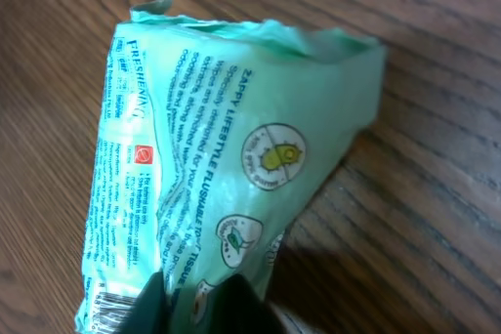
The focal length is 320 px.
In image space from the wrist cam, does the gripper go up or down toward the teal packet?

I'd say up.

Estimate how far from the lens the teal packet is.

The camera is 0.069 m from the teal packet.

